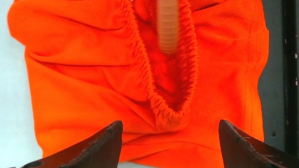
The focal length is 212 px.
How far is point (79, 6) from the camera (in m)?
0.234
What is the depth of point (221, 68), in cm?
23.3
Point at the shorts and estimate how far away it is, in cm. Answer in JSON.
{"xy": [74, 78], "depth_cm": 24.4}
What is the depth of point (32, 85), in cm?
24.9
